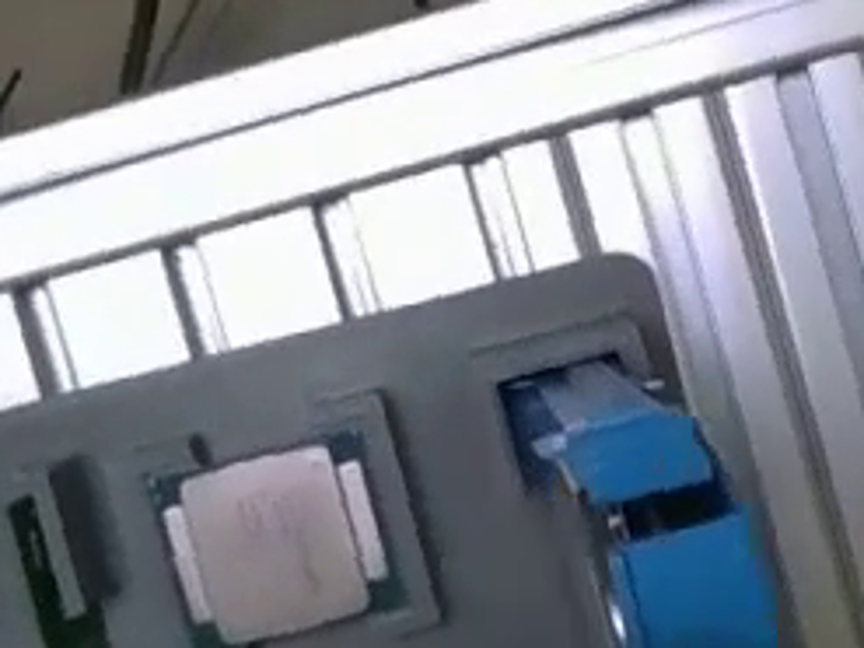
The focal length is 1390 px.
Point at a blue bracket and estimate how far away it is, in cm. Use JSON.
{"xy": [687, 576], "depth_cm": 18.8}
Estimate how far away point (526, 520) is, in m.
0.336
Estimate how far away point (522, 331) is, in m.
0.335
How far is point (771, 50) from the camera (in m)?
0.346
